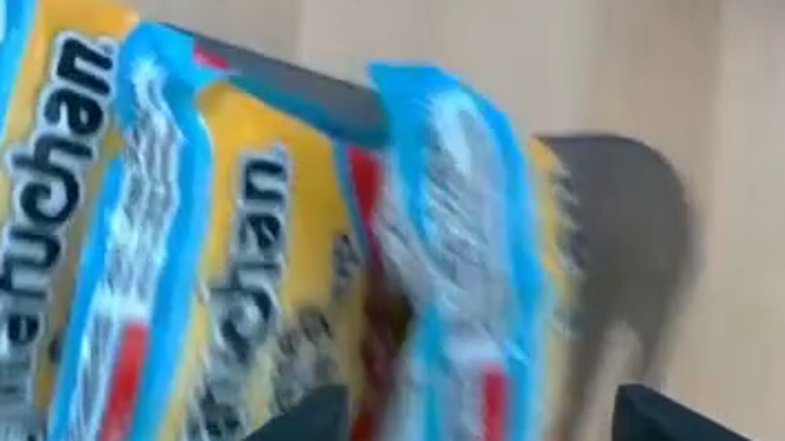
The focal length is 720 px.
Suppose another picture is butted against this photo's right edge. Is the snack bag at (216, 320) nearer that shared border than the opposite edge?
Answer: no
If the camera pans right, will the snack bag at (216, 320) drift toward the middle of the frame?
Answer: no
